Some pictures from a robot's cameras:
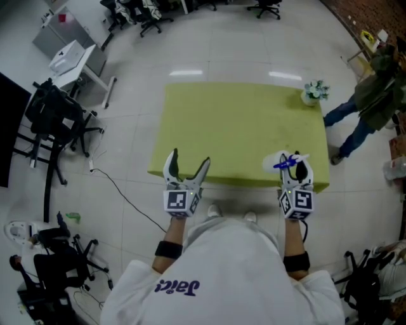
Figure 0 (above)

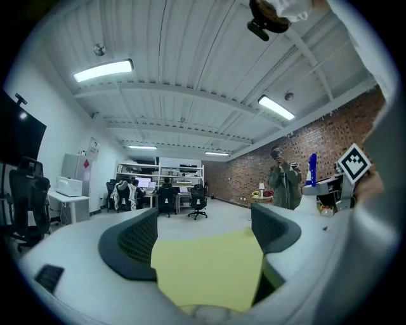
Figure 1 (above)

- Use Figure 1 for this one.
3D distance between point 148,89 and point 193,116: 1.3 m
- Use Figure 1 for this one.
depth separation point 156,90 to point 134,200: 0.5 m
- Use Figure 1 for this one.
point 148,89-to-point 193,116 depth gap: 1.1 m
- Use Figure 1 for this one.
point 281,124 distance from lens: 2.4 m
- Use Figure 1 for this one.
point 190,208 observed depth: 3.8 m
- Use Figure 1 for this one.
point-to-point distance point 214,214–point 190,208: 1.2 m
